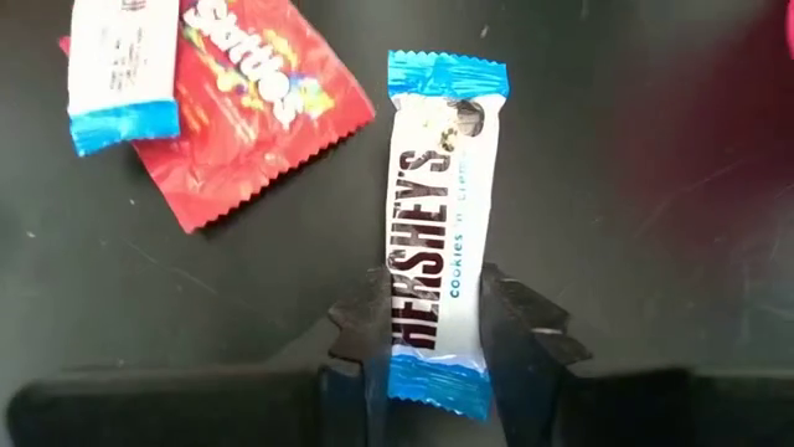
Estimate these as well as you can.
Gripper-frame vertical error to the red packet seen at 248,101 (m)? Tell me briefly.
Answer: Go 0.046 metres up.
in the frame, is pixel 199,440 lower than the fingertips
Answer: Yes.
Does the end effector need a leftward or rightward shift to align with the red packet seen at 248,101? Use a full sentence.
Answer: To line up with the red packet seen at 248,101, the gripper must shift left.
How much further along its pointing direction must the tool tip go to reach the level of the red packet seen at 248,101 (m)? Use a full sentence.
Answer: The gripper's remaining advance to be level with the red packet seen at 248,101 is 0.046 metres.
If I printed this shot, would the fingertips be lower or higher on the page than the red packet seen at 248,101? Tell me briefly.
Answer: The fingertips are lower in the shot.
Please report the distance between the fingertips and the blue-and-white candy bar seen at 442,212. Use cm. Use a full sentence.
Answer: Measured from the fingertips, the blue-and-white candy bar seen at 442,212 is 2.1 centimetres away.
